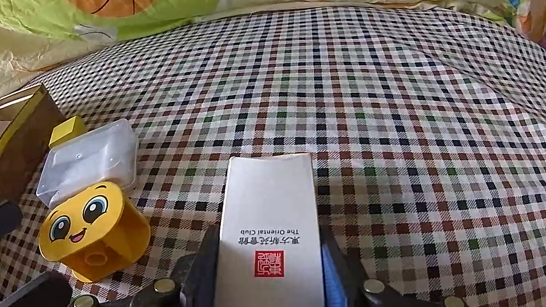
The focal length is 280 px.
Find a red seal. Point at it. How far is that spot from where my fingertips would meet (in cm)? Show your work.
Where the fingertips would meet: at (269, 237), depth ≈ 12.9 cm
Red seal: at (270, 264), depth ≈ 9.7 cm
Ahead = object depth - fingertip depth = 9.7 - 12.9 = -3.2 cm
Right of the fingertips ≈ 0.0 cm
Down from the fingertips ≈ 0.2 cm
Total distance = √(ahead² + right² + down²) = √((-3.2)² + 0.0² + 0.2²) = 3.2 cm
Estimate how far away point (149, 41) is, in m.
0.34
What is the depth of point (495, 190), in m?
0.13
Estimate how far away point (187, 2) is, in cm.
30.1
